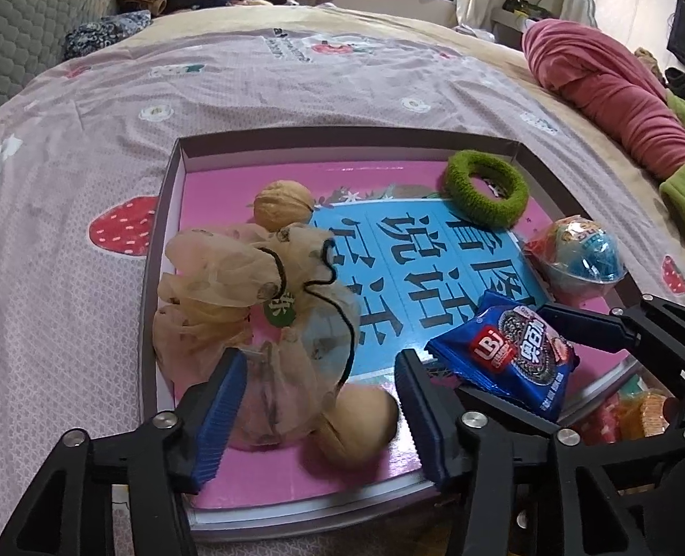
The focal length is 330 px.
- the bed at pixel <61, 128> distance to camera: 235 millimetres
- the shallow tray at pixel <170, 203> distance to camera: 172 millimetres
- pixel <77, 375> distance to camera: 118 millimetres
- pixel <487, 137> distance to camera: 260 millimetres
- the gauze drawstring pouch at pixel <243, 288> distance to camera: 117 millimetres
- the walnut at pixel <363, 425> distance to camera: 112 millimetres
